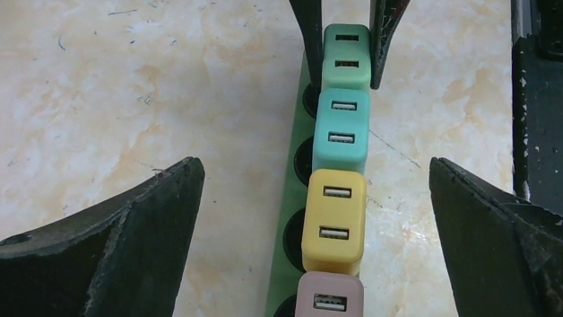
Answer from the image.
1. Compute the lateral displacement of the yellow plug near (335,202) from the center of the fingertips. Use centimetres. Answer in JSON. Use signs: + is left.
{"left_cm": -0.9}
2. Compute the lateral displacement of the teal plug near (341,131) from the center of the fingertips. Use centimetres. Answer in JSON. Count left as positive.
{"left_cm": -1.2}
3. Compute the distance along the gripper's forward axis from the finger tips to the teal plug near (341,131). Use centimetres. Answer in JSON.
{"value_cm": 3.2}
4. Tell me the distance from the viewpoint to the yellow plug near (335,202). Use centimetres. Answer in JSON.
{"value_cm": 16.8}
